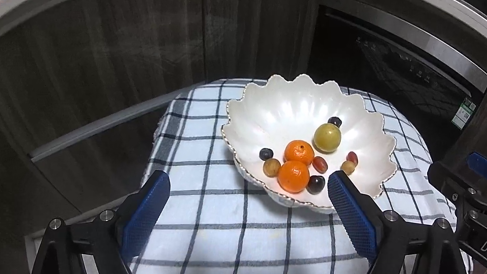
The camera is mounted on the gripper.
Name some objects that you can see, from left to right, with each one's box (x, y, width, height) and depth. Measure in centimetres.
- white scalloped bowl: [221, 75, 176, 138], 40.2 cm
- dark purple grape: [259, 148, 15, 13], 32.1 cm
- brown round fruit: [263, 158, 18, 20], 29.1 cm
- dark purple grape: [306, 175, 19, 20], 27.1 cm
- brown round fruit: [312, 156, 16, 18], 30.9 cm
- green round fruit: [313, 123, 28, 30], 32.3 cm
- brown round fruit: [341, 160, 15, 16], 29.8 cm
- brown round fruit: [346, 151, 12, 15], 31.7 cm

